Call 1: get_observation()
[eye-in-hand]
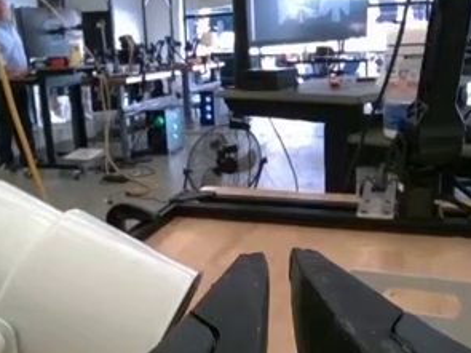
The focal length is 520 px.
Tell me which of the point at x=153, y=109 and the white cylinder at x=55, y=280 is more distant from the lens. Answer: The point at x=153, y=109.
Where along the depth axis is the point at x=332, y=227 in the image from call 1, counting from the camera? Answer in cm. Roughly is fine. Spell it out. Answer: Seventy-six centimetres.
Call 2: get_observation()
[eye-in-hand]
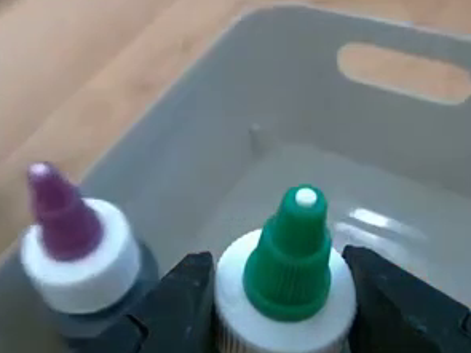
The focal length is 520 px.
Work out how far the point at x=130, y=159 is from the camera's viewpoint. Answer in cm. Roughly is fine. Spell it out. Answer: Eighteen centimetres.
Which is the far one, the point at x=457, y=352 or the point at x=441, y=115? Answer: The point at x=441, y=115.
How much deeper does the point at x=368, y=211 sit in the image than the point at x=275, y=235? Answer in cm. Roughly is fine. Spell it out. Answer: Seventeen centimetres.
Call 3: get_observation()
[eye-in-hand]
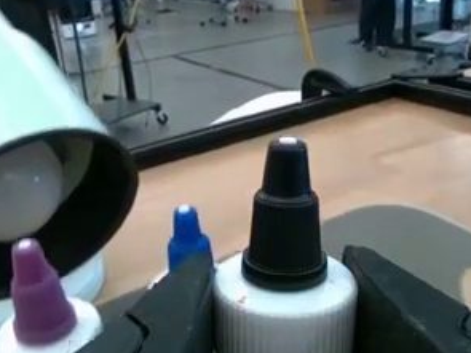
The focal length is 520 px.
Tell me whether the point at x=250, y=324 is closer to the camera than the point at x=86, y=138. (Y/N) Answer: Y.
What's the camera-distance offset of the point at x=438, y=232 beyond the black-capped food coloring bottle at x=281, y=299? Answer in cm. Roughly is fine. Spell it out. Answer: Twelve centimetres.
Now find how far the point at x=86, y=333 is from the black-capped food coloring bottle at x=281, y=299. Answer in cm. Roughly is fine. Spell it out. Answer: Six centimetres.
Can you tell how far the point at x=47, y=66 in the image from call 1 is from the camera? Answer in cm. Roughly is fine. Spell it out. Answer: Four hundred thirty-two centimetres.
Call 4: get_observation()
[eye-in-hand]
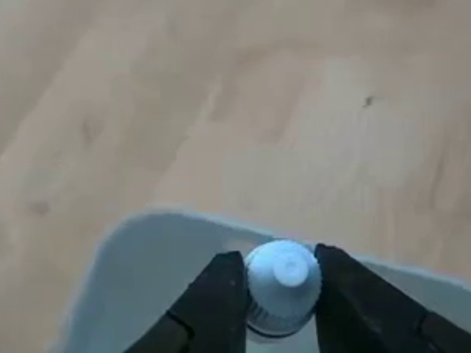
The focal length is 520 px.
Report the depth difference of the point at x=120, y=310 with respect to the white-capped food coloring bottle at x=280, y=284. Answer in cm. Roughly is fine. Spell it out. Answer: Nine centimetres.
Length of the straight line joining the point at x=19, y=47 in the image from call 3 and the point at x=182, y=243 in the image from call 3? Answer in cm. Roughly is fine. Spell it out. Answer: Sixteen centimetres.
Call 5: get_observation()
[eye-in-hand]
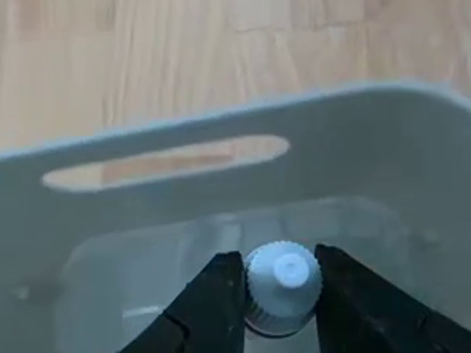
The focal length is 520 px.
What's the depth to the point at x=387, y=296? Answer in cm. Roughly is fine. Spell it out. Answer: Eight centimetres.
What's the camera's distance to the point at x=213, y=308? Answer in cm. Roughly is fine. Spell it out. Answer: Eight centimetres.
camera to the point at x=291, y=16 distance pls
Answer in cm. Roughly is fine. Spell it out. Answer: Eighteen centimetres.
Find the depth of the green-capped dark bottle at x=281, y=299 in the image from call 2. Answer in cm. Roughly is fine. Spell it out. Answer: Eight centimetres.
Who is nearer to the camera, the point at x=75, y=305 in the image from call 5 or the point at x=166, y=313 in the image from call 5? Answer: The point at x=166, y=313 in the image from call 5.
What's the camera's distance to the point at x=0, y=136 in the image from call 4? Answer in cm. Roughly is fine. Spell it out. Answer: Twenty-nine centimetres.
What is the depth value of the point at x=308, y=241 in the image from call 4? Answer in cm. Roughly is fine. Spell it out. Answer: Twenty-five centimetres.
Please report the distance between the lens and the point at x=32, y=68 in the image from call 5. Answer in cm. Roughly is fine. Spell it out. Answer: Twenty centimetres.
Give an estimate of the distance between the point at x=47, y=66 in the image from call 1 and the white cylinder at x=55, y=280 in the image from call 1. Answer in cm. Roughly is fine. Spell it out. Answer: Four hundred forty-one centimetres.
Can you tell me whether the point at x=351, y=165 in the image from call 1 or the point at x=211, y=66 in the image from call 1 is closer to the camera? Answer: The point at x=351, y=165 in the image from call 1.
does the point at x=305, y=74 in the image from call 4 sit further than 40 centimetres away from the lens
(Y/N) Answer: N.
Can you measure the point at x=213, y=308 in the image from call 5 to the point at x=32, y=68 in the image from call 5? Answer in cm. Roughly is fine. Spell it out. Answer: Fifteen centimetres.
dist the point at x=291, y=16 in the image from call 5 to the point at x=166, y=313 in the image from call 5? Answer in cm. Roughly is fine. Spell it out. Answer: Thirteen centimetres.
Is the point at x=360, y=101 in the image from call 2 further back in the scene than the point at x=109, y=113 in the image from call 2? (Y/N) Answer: N.
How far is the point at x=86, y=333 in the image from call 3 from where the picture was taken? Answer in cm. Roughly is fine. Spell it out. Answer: Thirteen centimetres.
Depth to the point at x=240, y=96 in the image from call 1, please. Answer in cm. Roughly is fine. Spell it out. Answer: One hundred thirty-four centimetres.
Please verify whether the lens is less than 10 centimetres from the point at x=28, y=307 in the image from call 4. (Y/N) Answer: N.
